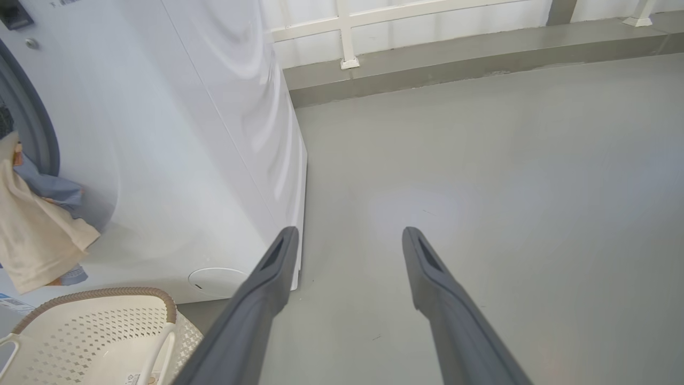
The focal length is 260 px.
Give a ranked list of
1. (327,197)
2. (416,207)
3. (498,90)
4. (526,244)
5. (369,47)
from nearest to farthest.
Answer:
(526,244) < (416,207) < (327,197) < (498,90) < (369,47)

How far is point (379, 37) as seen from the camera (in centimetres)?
96.6

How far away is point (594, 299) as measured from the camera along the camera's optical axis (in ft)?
1.20

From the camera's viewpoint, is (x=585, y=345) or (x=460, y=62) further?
(x=460, y=62)

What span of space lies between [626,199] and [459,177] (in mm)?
302

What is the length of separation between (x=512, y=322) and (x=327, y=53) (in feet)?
3.12

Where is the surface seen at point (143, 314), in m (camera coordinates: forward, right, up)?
(0.385, -0.299, -0.182)

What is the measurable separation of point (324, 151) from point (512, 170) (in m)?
0.46

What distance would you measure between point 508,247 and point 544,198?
15.0 cm

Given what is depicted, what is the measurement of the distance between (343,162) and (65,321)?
597 millimetres

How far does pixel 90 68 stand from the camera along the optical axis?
0.18m

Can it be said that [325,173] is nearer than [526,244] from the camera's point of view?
No

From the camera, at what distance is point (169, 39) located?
193 mm

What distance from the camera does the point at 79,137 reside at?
233mm

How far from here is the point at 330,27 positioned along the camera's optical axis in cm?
82.4

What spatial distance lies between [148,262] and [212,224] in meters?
0.14

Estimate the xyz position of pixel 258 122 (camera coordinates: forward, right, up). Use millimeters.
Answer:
(363, -115, 99)

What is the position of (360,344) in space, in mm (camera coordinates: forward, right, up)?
(382, 28, -221)

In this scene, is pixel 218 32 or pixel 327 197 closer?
pixel 218 32

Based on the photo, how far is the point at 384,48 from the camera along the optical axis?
3.267ft

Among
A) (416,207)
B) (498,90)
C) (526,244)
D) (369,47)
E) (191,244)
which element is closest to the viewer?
(191,244)

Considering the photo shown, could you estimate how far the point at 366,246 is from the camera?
49.7cm

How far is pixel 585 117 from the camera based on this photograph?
658 millimetres
